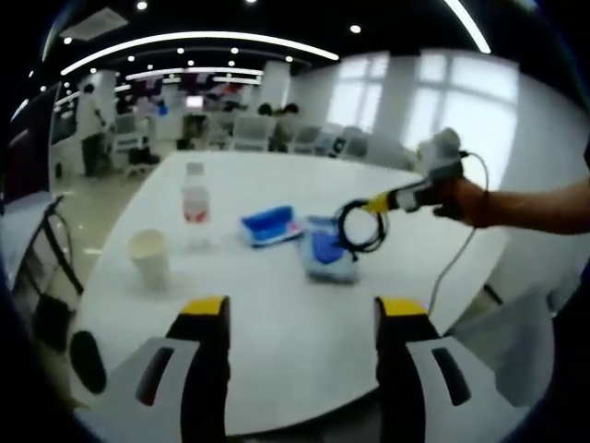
**Swinging the camera right or left: which one points it more at the paper cup?
A. right B. left**
B.

**If something is placed just left of the blue tissue pack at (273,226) in the picture, is it on the side of the blue tissue pack that faces the paper cup?
A. yes B. no**
A.

**Would the paper cup need a longer hook than the blue tissue pack to pull it in to the camera?
A. no B. yes**
A.

**Would an on-camera flash light the blue tissue pack more strongly than the paper cup?
A. no B. yes**
A.

